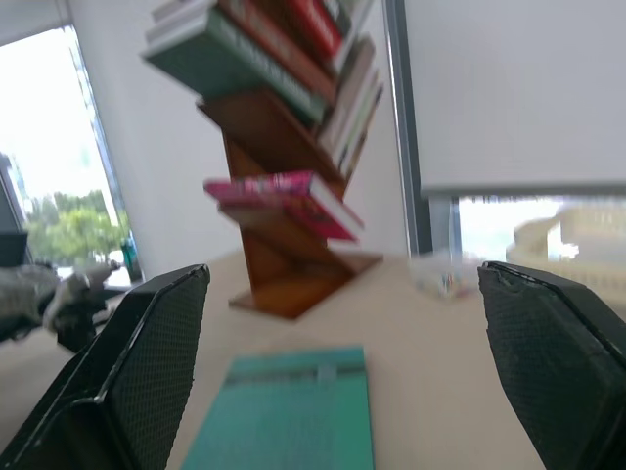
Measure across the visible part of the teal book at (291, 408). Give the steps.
Real span ≈ 16.1 cm
Edges: (211, 408), (368, 408)
Span in the image = 368 - 211 = 157 px
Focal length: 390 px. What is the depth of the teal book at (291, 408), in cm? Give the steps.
Distance from the camera = focal length · real span / span in the image = 390 · 16.1 / 157 = 40.0 cm
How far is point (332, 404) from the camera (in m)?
0.378
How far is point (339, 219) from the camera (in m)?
0.566
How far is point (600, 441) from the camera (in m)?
0.061
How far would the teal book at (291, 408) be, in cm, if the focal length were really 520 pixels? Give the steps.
Distance from the camera = focal length · real span / span in the image = 520 · 16.1 / 157 = 53.3 cm
